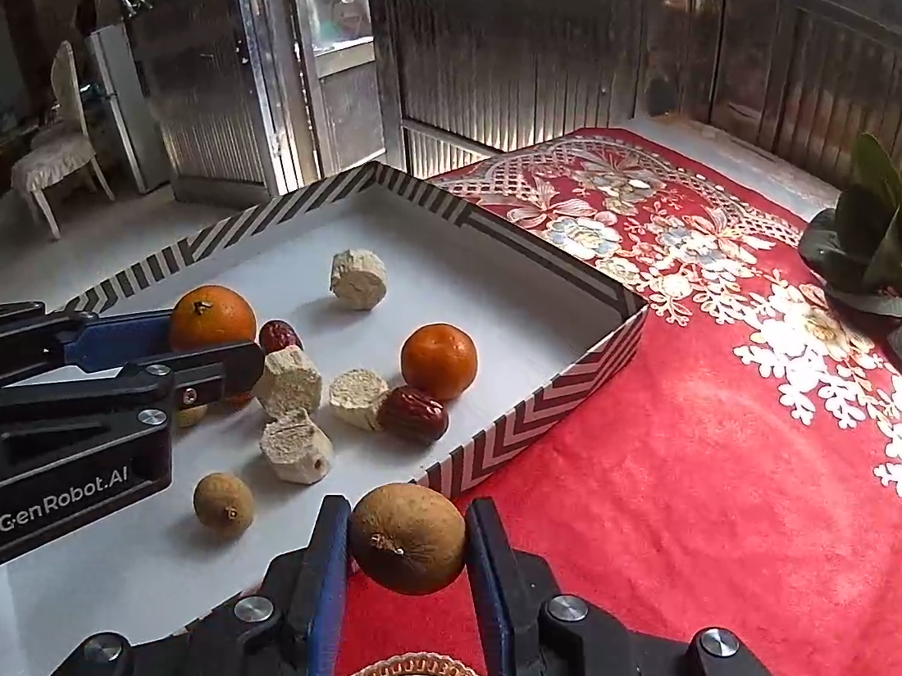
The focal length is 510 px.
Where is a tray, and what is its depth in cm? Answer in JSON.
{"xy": [551, 326], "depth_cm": 25.1}
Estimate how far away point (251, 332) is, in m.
0.174
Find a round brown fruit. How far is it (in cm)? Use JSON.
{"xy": [405, 533], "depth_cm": 10.6}
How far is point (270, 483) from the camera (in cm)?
20.6
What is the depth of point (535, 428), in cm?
19.8
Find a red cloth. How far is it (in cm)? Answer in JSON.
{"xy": [761, 478], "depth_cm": 18.2}
